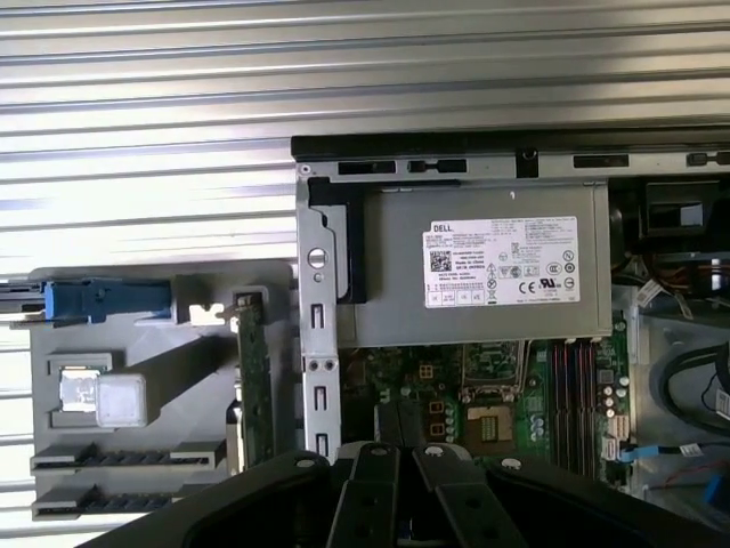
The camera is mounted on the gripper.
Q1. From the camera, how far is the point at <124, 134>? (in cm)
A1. 37.4 cm

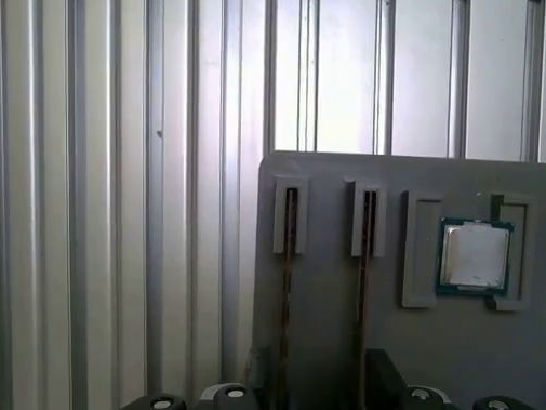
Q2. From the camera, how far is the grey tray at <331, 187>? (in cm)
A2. 21.2 cm

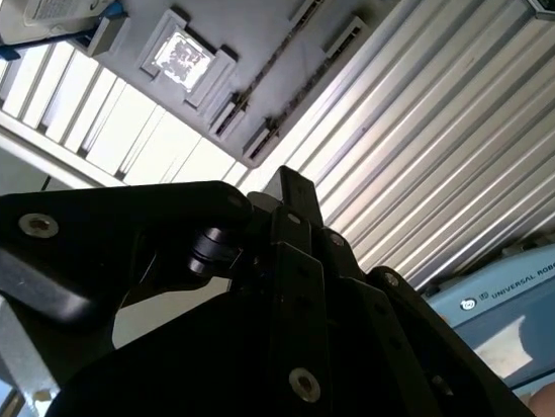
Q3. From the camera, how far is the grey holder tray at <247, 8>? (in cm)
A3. 30.6 cm

